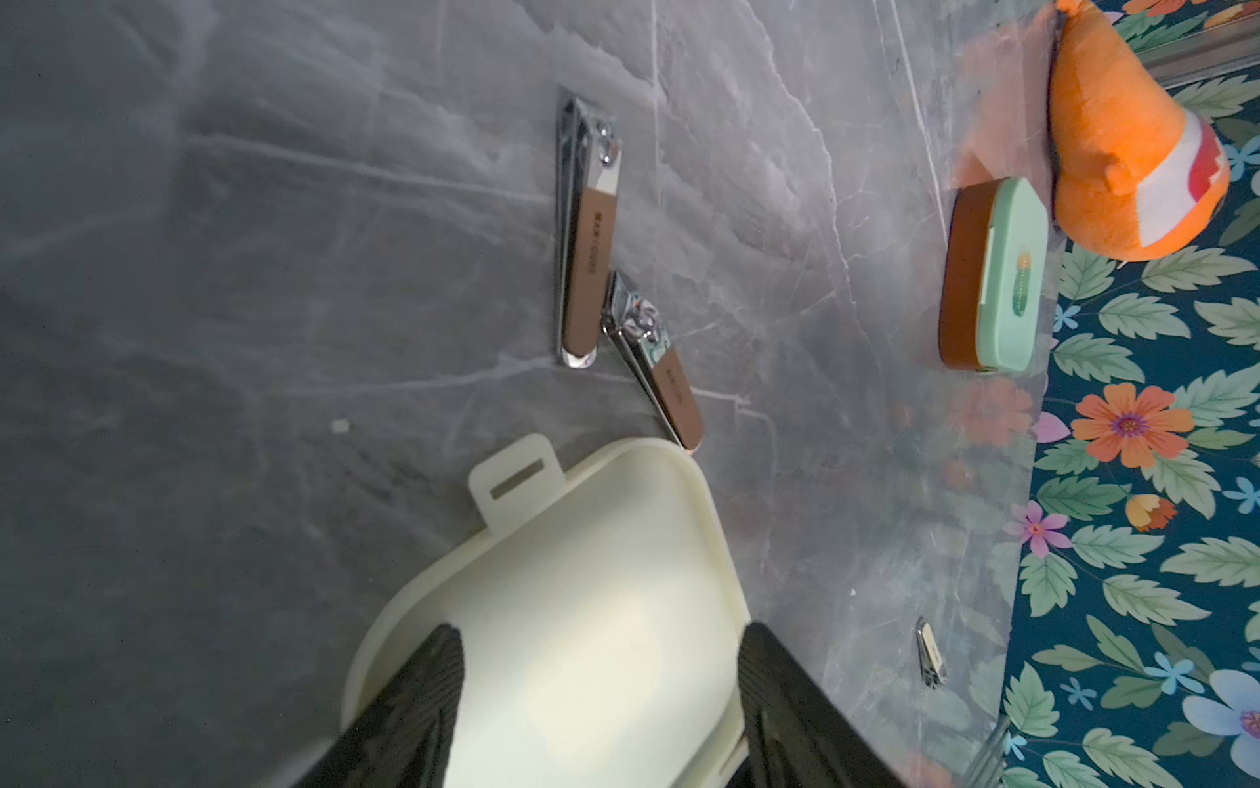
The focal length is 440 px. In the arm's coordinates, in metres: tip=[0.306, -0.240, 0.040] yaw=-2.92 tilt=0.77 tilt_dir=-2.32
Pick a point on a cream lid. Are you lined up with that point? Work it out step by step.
Cream lid: pixel (579, 579)
Where the gripper would land, going straight down: (546, 596)
Error right in the picture ≈ 0.011 m
Error up in the picture ≈ 0.002 m
Picture right, in the arm's axes = (cos(yaw), sin(yaw)) = (cos(-2.92), sin(-2.92)) = (-0.976, -0.220)
Picture up, in the arm's axes = (-sin(yaw), cos(yaw)) = (0.220, -0.976)
Move = error right * picture right + error up * picture up = 0.011 * (-0.976, -0.220) + 0.002 * (0.220, -0.976) = (-0.010, -0.004) m
New position = tip + move = (0.306, -0.240) + (-0.010, -0.004) = (0.296, -0.244) m
Distance to move = sqrt((-0.010)^2 + (-0.004)^2) = 0.011 m
Lined up (within 0.02 m)? 0.011 < 0.02, so yes
